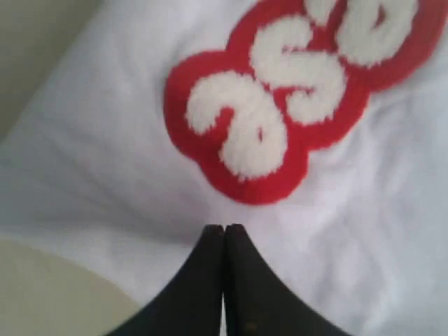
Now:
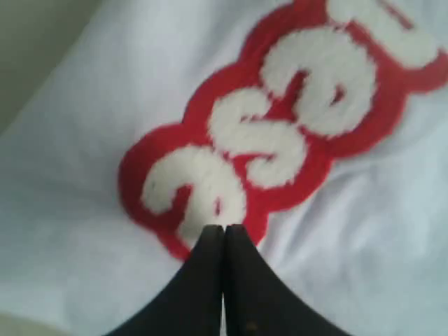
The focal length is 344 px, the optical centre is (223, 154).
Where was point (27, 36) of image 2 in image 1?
out of view
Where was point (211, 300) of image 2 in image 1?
on the gripper
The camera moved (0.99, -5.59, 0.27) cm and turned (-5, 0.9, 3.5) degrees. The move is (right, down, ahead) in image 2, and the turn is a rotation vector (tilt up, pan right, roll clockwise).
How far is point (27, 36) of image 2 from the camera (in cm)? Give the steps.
Same point in image 1: out of view, so can't triangulate
Depth ~ 18.8 cm
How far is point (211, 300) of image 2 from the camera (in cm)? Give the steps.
Same point in image 1: it moves with the camera, so can't triangulate
Depth ~ 7.3 cm
